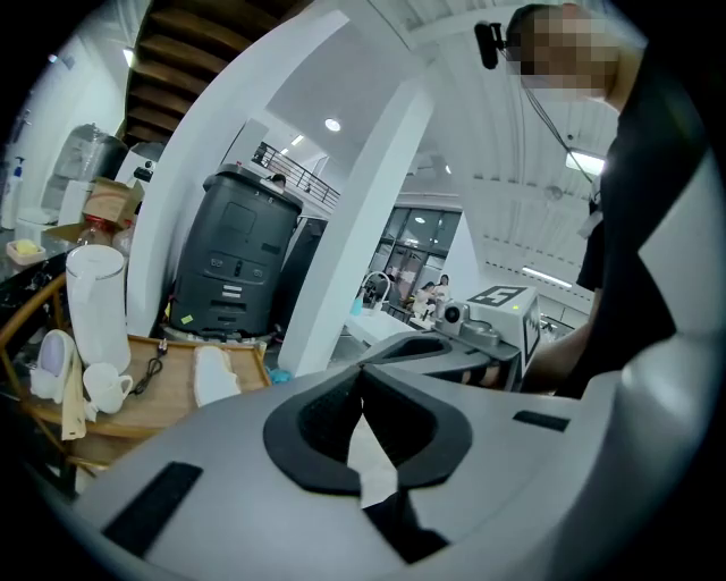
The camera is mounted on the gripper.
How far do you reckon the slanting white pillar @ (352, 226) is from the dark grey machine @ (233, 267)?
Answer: 65 cm.
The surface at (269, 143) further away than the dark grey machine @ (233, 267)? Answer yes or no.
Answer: Yes.
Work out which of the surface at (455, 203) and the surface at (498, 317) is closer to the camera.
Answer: The surface at (498, 317).
